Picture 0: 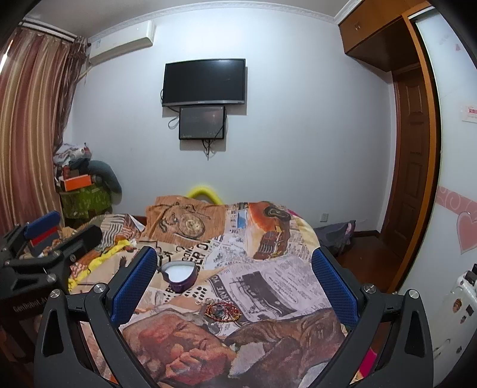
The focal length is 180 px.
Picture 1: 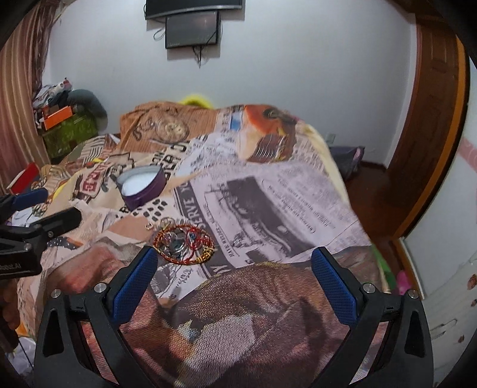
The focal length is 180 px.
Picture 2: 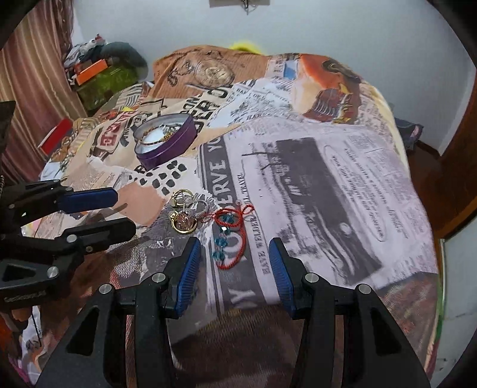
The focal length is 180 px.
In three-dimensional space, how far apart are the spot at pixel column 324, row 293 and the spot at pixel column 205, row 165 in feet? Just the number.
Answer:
0.5
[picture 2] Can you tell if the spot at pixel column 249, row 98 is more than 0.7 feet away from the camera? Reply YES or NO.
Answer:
YES
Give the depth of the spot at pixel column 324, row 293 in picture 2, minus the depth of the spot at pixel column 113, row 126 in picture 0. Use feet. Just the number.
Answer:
-4.8
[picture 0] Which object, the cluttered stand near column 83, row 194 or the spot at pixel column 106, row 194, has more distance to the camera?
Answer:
spot at pixel column 106, row 194
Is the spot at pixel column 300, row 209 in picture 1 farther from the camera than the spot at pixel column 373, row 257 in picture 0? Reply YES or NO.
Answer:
NO
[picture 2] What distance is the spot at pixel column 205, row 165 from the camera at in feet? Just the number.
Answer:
0.6
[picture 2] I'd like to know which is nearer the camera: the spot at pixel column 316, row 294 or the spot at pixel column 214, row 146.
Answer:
spot at pixel column 316, row 294
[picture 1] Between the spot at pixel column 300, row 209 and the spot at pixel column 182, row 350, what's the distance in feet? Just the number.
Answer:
0.8
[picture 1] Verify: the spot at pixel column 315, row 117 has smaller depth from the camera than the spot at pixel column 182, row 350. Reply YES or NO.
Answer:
NO
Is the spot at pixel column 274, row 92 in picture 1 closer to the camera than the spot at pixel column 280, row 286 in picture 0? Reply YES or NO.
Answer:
NO
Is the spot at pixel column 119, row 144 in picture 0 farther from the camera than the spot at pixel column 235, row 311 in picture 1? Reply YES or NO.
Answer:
YES
